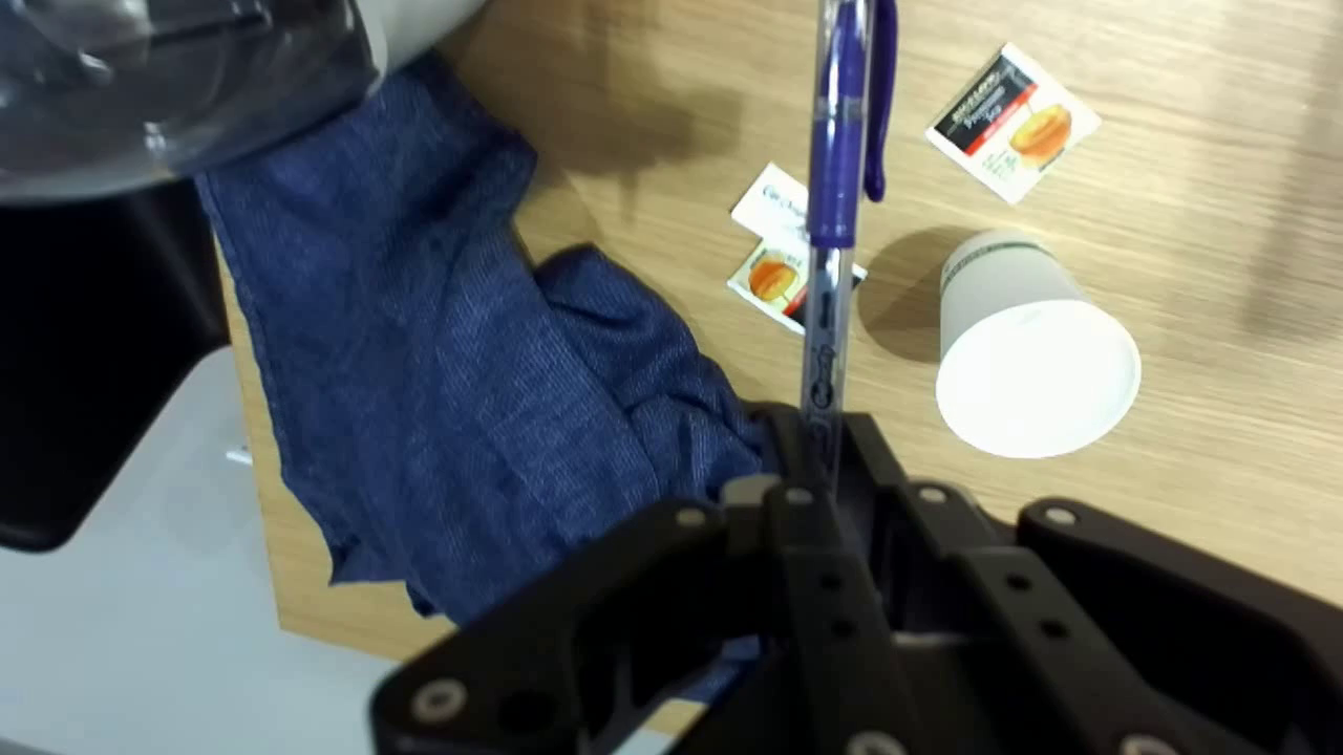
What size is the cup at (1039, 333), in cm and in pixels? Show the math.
Real size ≈ 10.7 cm
Edges: (1034, 457), (1044, 247)
Size in pixels = sqrt((1044 - 1034)^2 + (457 - 247)^2) = 210 px
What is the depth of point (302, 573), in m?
0.750
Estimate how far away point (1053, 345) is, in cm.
34.6
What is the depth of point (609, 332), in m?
0.481
